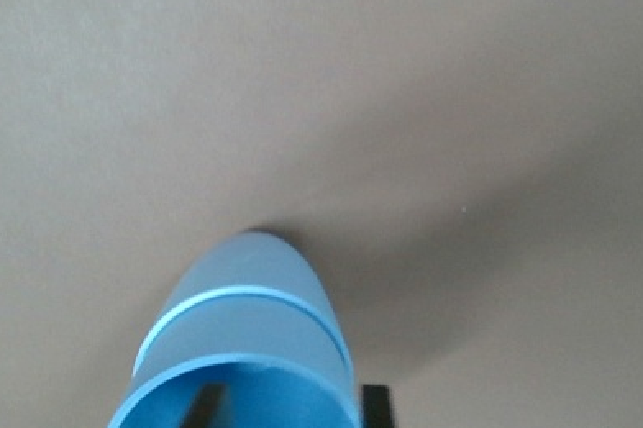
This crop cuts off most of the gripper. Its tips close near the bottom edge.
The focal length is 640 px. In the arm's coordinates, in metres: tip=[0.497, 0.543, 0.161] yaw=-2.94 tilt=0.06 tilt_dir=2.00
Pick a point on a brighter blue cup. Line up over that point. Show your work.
Brighter blue cup: at (246, 427)
Going straight down, the gripper lands at: (309, 279)
Error right in the picture ≈ -0.023 m
Error up in the picture ≈ -0.038 m
Picture right, in the arm's axes = (cos(yaw), sin(yaw)) = (cos(-2.94), sin(-2.94)) = (-0.980, -0.200)
Picture up, in the arm's axes = (-sin(yaw), cos(yaw)) = (0.200, -0.980)
Move = error right × picture right + error up × picture up = -0.023 × (-0.980, -0.200) + (-0.038) × (0.200, -0.980) = (0.015, 0.042) m
Goal = tip + move = (0.497, 0.543) + (0.015, 0.042) = (0.512, 0.585) m
Distance to move = √(0.015² + 0.042²) = 0.045 m
Lined up before moving (within 0.02 m)? 0.045 ≥ 0.02, so no
